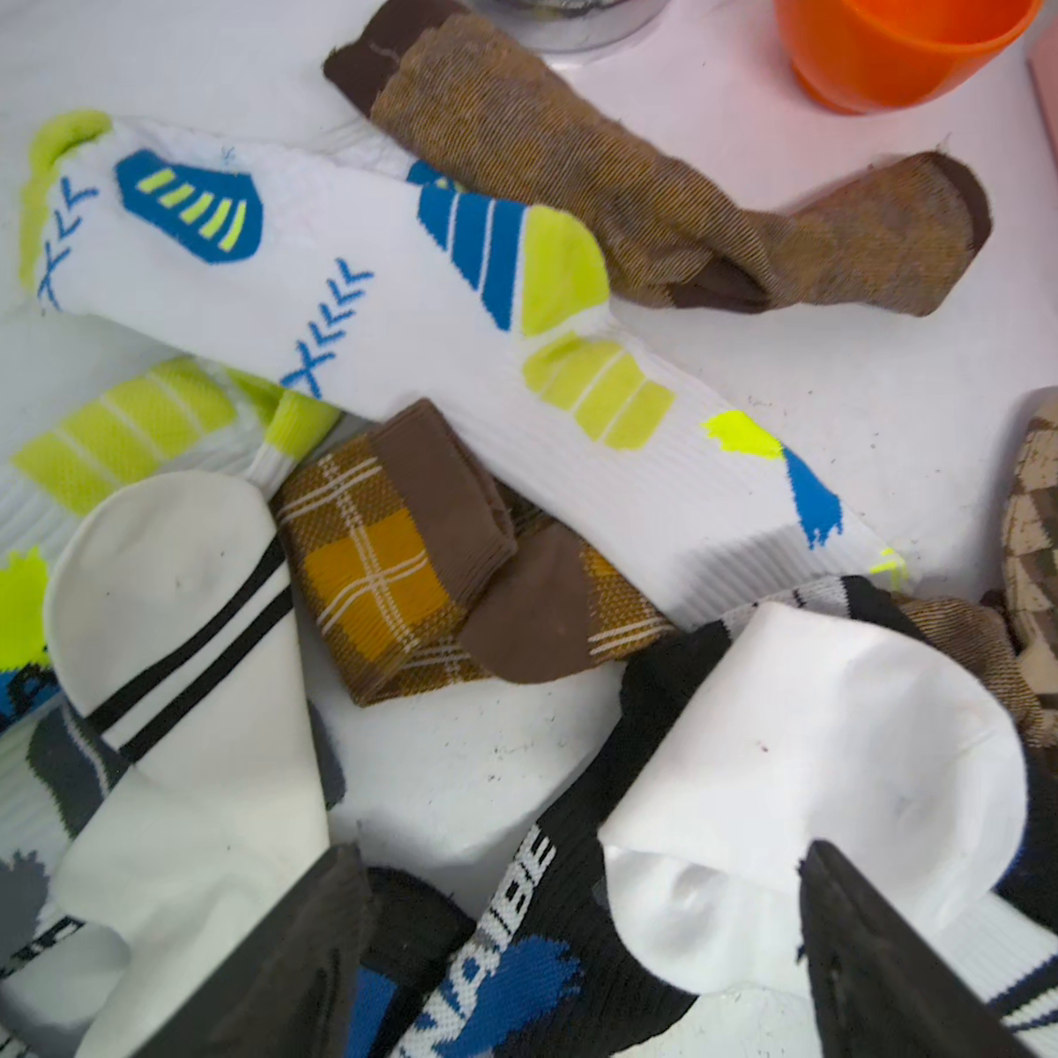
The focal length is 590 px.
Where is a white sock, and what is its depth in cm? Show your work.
Position in the image: (368, 288)
Edges: (45, 130), (894, 555)
Size in pixels = √((894 − 45)² + (555 − 130)²) = 949 px
True size ≈ 32.9 cm
Depth = focal length × true size ÷ size in pixels = 590 × 32.9 ÷ 949 = 20.5 cm
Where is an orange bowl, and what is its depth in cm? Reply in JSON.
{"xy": [875, 53], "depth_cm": 23.1}
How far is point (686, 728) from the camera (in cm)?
17.4
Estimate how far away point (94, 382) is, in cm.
21.1
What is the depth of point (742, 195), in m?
0.27
